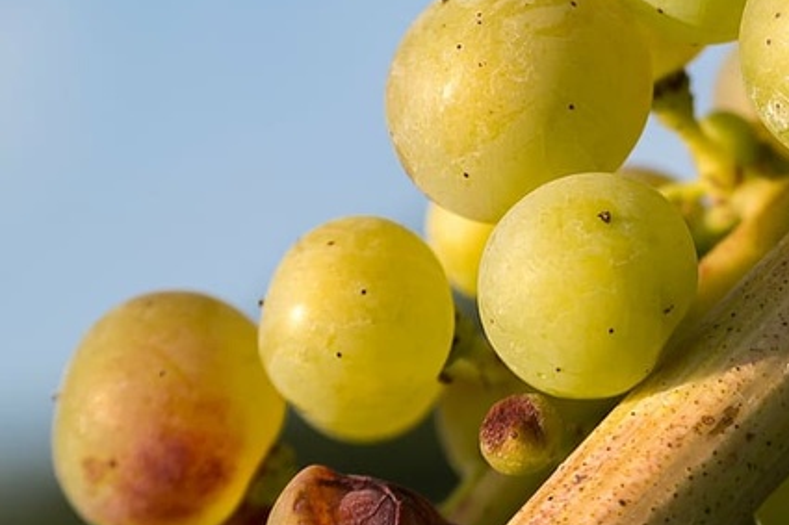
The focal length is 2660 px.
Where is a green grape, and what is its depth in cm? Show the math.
Position in the image: (517, 86)
Edge pixels: (398, 154), (633, 19)
Size in the image = sqrt((633 - 398)**2 + (154 - 19)**2) = 271 px
Physical size ~ 1.3 cm
Depth = focal length * physical size / size in the image = 2660 * 1.3 / 271 = 12.8 cm
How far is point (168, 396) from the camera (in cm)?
13.4
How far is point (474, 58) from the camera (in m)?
0.124
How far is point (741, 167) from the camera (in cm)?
13.7
